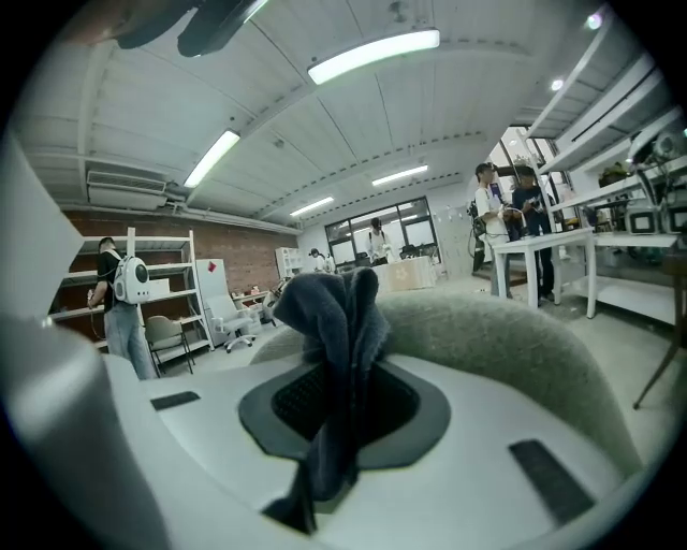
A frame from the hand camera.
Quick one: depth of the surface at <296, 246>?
18 feet.
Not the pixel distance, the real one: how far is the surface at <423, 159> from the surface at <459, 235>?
Looks like 7 feet.
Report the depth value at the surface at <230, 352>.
6 feet, roughly.
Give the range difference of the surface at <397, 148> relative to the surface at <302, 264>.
Something like -9 feet.
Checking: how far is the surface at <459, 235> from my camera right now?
That's 12 feet.
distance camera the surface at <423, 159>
Roughly 10 feet.
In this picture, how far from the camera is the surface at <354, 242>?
16 feet or so.
